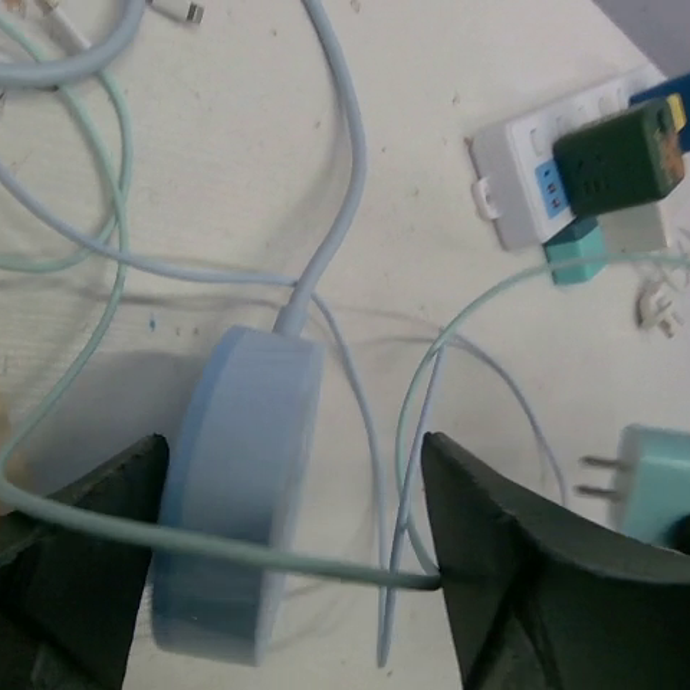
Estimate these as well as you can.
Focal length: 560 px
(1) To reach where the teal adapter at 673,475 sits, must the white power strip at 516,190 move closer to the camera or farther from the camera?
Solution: closer
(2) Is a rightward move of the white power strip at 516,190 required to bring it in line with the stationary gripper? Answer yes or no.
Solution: no
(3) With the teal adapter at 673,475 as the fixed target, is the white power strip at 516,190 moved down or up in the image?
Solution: down
